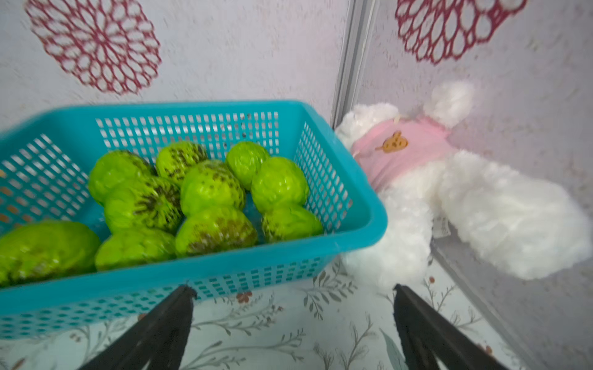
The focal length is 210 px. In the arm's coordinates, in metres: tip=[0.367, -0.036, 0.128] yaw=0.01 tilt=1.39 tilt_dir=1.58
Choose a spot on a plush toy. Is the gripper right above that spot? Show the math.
Plush toy: at (481, 204)
Spot straight below the gripper: below the picture
Offset right in the picture ≈ 0.147 m
Offset up in the picture ≈ 0.076 m
Picture right, in the arm's axes = (cos(yaw), sin(yaw)) = (cos(0.01), sin(0.01)) = (1.000, 0.010)
Picture up, in the arm's axes = (-sin(yaw), cos(yaw)) = (-0.010, 1.000)
Move = offset right * picture right + offset up * picture up = 0.147 * (1.000, 0.010) + 0.076 * (-0.010, 1.000) = (0.146, 0.077) m
New position = tip + move = (0.367, -0.036) + (0.146, 0.077) = (0.513, 0.041) m
Distance to move = sqrt(0.146^2 + 0.077^2) = 0.165 m
Lined up (within 0.02 m)? 0.165 >= 0.02, so no
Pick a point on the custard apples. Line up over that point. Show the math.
Custard apples: at (208, 188)
Spot straight below the gripper: below the picture
Offset right in the picture ≈ -0.096 m
Offset up in the picture ≈ 0.132 m
Picture right, in the arm's axes = (cos(yaw), sin(yaw)) = (cos(0.01), sin(0.01)) = (1.000, 0.010)
Picture up, in the arm's axes = (-sin(yaw), cos(yaw)) = (-0.010, 1.000)
Move = offset right * picture right + offset up * picture up = -0.096 * (1.000, 0.010) + 0.132 * (-0.010, 1.000) = (-0.097, 0.131) m
New position = tip + move = (0.367, -0.036) + (-0.097, 0.131) = (0.270, 0.095) m
Distance to move = sqrt((-0.097)^2 + 0.131^2) = 0.163 m
Lined up already (within 0.02 m)? 0.163 >= 0.02, so no
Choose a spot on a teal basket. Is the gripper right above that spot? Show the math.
Teal basket: at (192, 107)
Spot straight below the gripper: below the picture
Offset right in the picture ≈ -0.154 m
Offset up in the picture ≈ 0.262 m
Picture right, in the arm's axes = (cos(yaw), sin(yaw)) = (cos(0.01), sin(0.01)) = (1.000, 0.010)
Picture up, in the arm's axes = (-sin(yaw), cos(yaw)) = (-0.010, 1.000)
Move = offset right * picture right + offset up * picture up = -0.154 * (1.000, 0.010) + 0.262 * (-0.010, 1.000) = (-0.157, 0.260) m
New position = tip + move = (0.367, -0.036) + (-0.157, 0.260) = (0.210, 0.224) m
Distance to move = sqrt((-0.157)^2 + 0.260^2) = 0.304 m
Lined up (within 0.02 m)? 0.304 >= 0.02, so no
